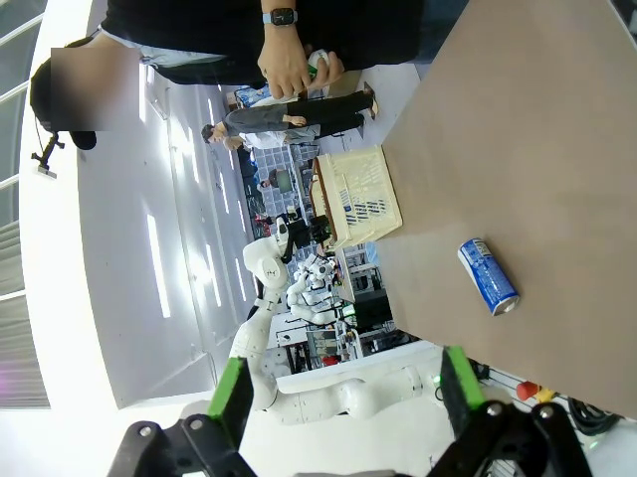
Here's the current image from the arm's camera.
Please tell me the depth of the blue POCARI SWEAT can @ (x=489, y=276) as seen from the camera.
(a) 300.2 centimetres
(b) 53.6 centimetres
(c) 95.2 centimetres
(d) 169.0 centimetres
(b)

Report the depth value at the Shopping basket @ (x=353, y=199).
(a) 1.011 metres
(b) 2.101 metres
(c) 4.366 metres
(a)

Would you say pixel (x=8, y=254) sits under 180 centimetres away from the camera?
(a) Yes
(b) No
(b)

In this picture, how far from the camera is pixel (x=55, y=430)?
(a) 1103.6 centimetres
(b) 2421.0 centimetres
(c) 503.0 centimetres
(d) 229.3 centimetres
(d)

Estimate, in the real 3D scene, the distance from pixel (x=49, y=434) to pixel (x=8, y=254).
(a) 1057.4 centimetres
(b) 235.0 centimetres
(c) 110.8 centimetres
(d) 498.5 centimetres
(b)

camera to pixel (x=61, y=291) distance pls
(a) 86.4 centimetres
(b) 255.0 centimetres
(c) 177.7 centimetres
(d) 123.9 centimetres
(b)

